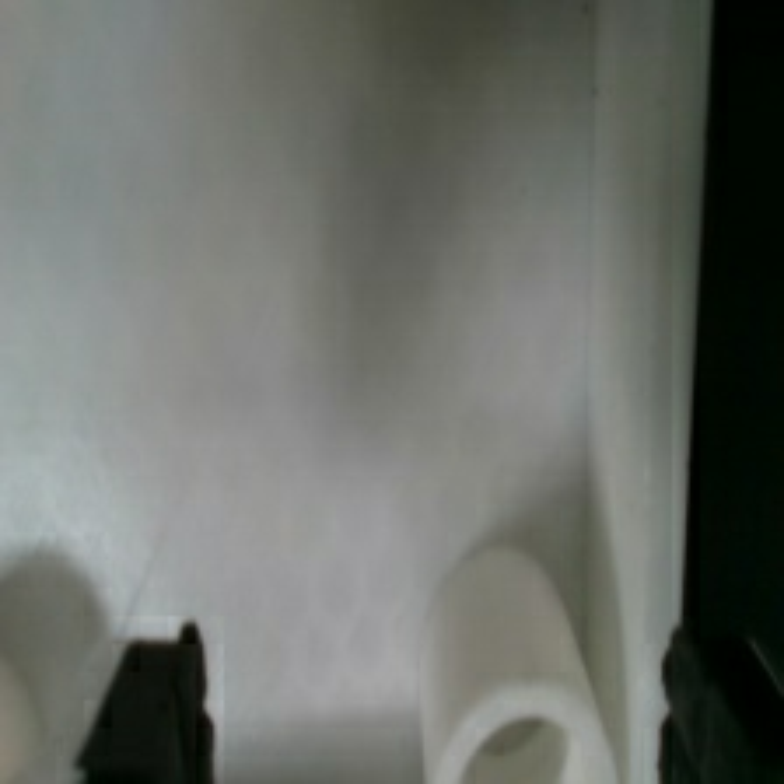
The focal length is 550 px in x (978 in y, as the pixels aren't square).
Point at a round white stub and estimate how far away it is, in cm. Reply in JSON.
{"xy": [519, 684], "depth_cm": 9.3}
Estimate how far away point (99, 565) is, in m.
0.113
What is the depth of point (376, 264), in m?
0.105
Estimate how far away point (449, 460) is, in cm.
11.2
